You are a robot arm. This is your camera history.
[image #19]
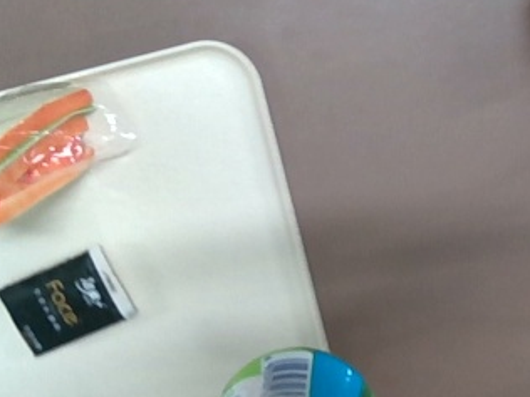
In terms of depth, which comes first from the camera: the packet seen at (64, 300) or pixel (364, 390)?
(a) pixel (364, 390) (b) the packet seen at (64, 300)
a
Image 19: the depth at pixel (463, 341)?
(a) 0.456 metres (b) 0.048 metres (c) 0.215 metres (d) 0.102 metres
a
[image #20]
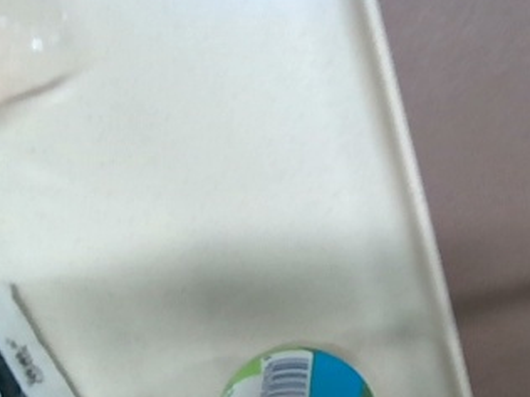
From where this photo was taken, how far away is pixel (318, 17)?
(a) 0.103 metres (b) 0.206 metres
b
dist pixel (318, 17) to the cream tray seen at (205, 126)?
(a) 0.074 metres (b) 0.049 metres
b
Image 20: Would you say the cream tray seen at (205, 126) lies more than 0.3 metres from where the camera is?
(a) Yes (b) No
b
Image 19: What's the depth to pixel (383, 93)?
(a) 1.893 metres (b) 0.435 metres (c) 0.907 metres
b
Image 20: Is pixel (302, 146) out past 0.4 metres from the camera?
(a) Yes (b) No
b
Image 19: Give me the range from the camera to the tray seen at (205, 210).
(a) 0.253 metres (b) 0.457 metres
b
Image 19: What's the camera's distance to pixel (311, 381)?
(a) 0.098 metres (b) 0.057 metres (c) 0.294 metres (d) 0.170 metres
d
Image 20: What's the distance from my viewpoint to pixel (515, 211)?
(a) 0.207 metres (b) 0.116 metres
a
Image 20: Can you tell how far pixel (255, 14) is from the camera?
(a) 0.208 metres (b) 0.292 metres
a
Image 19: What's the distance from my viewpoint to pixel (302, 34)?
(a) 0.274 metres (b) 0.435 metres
b
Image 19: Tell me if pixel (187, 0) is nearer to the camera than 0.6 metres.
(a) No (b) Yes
b
